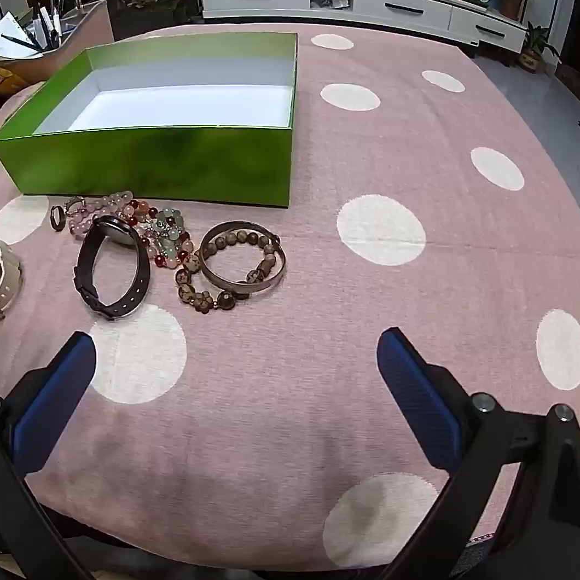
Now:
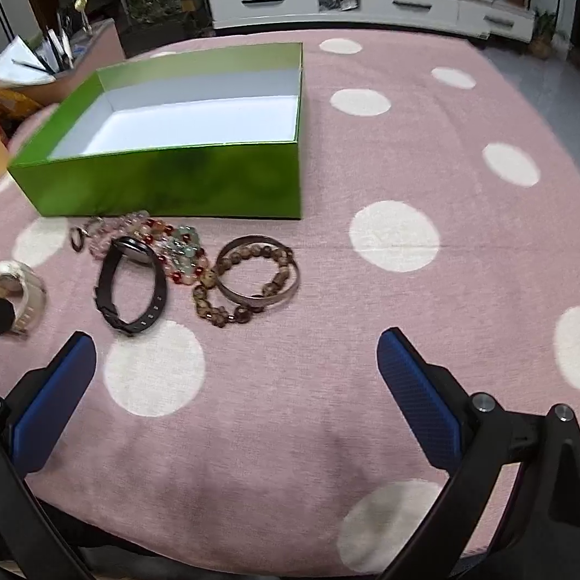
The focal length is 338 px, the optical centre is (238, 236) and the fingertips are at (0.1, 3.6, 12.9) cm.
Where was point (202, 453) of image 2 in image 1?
[182, 442]
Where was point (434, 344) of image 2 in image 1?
[417, 338]
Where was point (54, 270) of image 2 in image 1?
[32, 249]
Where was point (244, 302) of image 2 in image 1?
[230, 288]
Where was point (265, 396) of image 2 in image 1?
[248, 385]
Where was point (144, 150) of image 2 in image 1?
[131, 128]
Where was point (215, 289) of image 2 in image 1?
[199, 274]
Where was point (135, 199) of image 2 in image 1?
[118, 180]
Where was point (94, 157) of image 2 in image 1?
[79, 133]
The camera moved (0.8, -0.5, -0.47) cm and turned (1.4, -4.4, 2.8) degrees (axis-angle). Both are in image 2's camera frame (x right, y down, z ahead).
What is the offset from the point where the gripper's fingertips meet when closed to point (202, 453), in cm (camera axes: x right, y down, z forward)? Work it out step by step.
Same point in image 1: (182, 442)
Lens distortion: significant, but it mostly cancels in the depth
Without the rotation = (182, 442) rotated by (-1.4, 4.4, -2.8) degrees = (218, 454)
Parallax in x = 218 − 202 = 16 px
Pixels from centre = 218 − 238 = -20 px
Depth = (focal length × move right − pixels from centre × move ahead) ÷ parallax = (338 × 0.8 − (-20) × (-0.47)) ÷ 16 = (270.4 − 9.4) ÷ 16 = 261 ÷ 16 = 16.3 cm
Right of the camera ≈ -2.1 cm
Down from the camera ≈ 12.4 cm
Offset = (right, down, depth) − fingertips = (-2.1, 12.4, 16.3) − (0.1, 3.6, 12.9) = (-2.2, 8.8, 3.4) cm
Would the fingertips close on that exact spot? no
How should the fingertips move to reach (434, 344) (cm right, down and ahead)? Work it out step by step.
Same point in image 1: (417, 338)
Lens distortion: too large to triangulate
Depth ≈ 18.1 cm
Right of the camera ≈ 12.5 cm
Down from the camera ≈ 6.9 cm
Offset = (right, down, depth) − fingertips = (12.5, 6.9, 18.1) − (0.1, 3.6, 12.9) = (12.4, 3.3, 5.2) cm
Would the fingertips close on that exact spot? no
